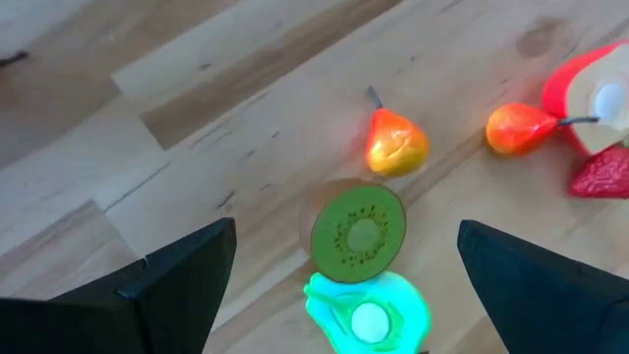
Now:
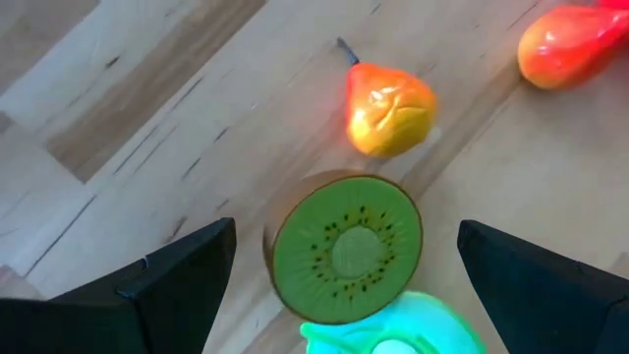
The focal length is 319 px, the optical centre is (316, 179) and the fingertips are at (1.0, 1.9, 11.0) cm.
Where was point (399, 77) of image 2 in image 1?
[408, 125]
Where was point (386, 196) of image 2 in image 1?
[388, 202]
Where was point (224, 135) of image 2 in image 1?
[276, 136]
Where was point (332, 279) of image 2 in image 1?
[344, 250]
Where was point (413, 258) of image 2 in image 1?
[396, 247]
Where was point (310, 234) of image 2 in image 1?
[339, 216]
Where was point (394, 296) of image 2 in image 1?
[379, 271]
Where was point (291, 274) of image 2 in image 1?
[321, 239]
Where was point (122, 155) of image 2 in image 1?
[197, 136]
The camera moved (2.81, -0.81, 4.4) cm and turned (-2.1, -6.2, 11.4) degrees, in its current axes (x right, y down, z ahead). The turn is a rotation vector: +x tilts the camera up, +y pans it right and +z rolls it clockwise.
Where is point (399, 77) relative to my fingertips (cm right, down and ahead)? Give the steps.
In image 1: (408, 125)
Lens distortion: small
Without the rotation = (408, 125) rotated by (2.1, 6.2, -11.4) degrees = (433, 89)
Shift in x = 433 - 399 = 34 px
Pixels from centre = 433 - 316 = 117 px
Depth = (focal length × move right - pixels from centre × move ahead) / shift = (319 × 2.81 - 117 × 4.4) / 34 = (896.39 - 514.8) / 34 = 381.59 / 34 = 11.2 cm
Right of the camera = (x - centre x) × depth / focal length = (399 - 316) × 11.2 / 319 = 2.9 cm
Down from the camera = (y - centre y) × depth / focal length = (77 - 179) × 11.2 / 319 = -3.6 cm
Offset = (right, down, depth) - fingertips = (2.9, -3.6, 11.2) - (1.0, 1.9, 11.0) = (1.9, -5.5, 0.2) cm
Between the fingers? no
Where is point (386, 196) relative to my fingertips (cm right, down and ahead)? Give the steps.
In image 1: (388, 202)
Lens distortion: small
Without the rotation = (388, 202) rotated by (2.1, 6.2, -11.4) degrees = (427, 172)
Shift in x = 427 - 386 = 41 px
Pixels from centre = 427 - 316 = 111 px
Depth = (focal length × move right - pixels from centre × move ahead) / shift = (319 × 2.81 - 111 × 4.4) / 41 = (896.39 - 488.4) / 41 = 407.99 / 41 = 10.0 cm
Right of the camera = (x - centre x) × depth / focal length = (386 - 316) × 10.0 / 319 = 2.2 cm
Down from the camera = (y - centre y) × depth / focal length = (196 - 179) × 10.0 / 319 = 0.5 cm
Offset = (right, down, depth) - fingertips = (2.2, 0.5, 10.0) - (1.0, 1.9, 11.0) = (1.2, -1.4, -1.0) cm
Between the fingers? maybe
